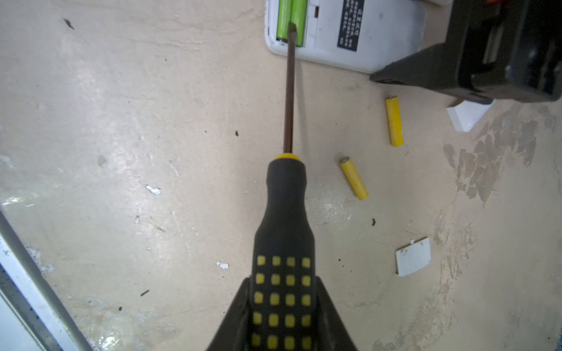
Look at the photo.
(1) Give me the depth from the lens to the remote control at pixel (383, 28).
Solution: About 16.0 centimeters.
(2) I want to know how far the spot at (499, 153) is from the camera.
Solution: About 26.4 centimeters.
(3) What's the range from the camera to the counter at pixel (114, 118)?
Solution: About 13.5 centimeters.
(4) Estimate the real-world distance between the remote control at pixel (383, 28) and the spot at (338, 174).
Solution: About 11.4 centimeters.
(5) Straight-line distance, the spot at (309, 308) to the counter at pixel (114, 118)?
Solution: About 15.4 centimeters.
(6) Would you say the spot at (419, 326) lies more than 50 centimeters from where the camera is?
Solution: No.
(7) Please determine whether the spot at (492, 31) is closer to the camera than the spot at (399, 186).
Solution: Yes.
